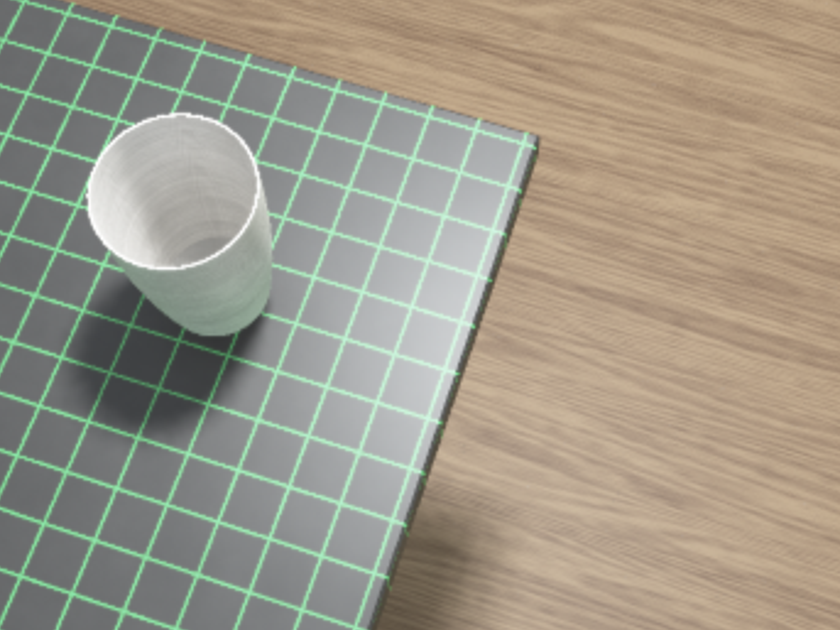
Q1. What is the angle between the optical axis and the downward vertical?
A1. 20 deg

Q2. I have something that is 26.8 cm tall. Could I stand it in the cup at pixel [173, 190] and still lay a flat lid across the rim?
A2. no

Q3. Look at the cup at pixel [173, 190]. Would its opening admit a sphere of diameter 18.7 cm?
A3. no

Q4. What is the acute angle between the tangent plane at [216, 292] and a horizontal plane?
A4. 87 deg

